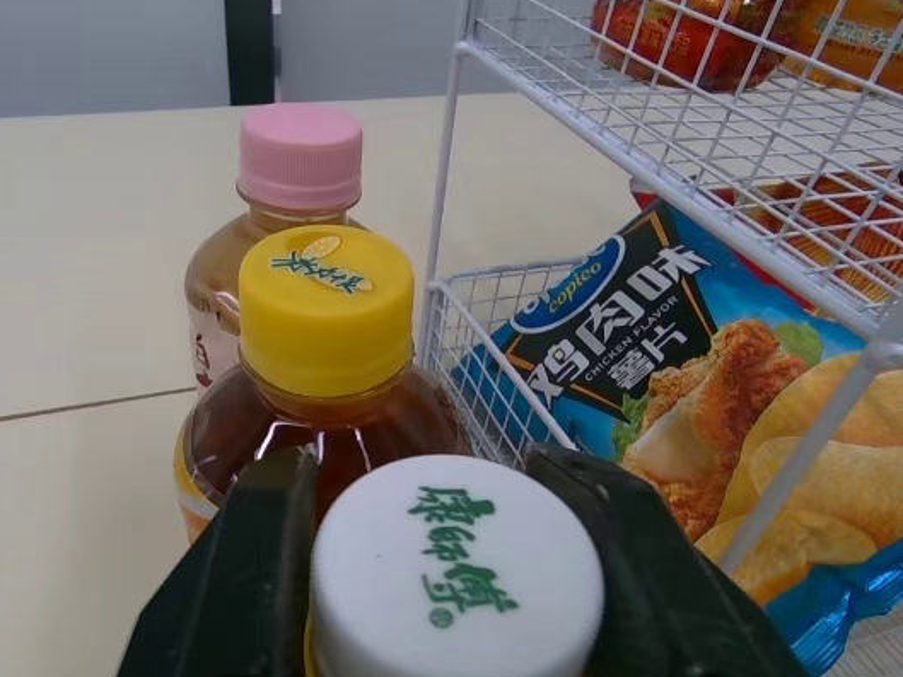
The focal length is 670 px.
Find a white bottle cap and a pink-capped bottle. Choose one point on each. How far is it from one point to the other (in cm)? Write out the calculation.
White bottle cap: pixel (456, 580), depth ≈ 6.8 cm
Pink-capped bottle: pixel (301, 149), depth ≈ 15.1 cm
Difference in the image plane ≈ 7.9 cm
Depth difference = 15.1 - 6.8 = 8.3 cm
Distance = √(difference in the image plane² + depth difference²) = √(7.9² + 8.3²) = 11.5 cm
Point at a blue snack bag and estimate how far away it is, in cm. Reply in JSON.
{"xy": [680, 367], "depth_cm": 20.5}
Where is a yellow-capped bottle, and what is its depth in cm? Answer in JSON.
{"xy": [323, 376], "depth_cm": 10.6}
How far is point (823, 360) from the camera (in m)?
0.183
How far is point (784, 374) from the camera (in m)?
0.187
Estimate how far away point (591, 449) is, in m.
0.218
